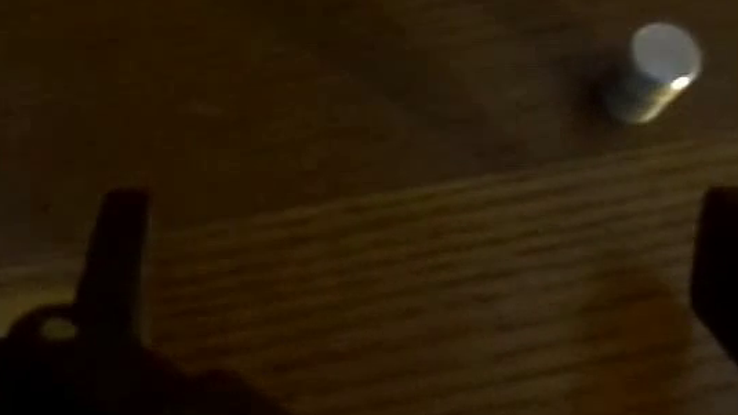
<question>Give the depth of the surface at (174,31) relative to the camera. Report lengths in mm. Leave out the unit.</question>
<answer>178</answer>
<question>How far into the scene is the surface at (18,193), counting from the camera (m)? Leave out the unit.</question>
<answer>0.165</answer>
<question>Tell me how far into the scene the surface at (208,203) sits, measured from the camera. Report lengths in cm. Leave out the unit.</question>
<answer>16.9</answer>
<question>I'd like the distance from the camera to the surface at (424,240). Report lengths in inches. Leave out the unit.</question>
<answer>6.8</answer>
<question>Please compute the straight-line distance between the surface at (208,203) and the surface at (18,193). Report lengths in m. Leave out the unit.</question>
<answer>0.032</answer>
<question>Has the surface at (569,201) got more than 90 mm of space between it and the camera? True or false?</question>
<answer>True.</answer>
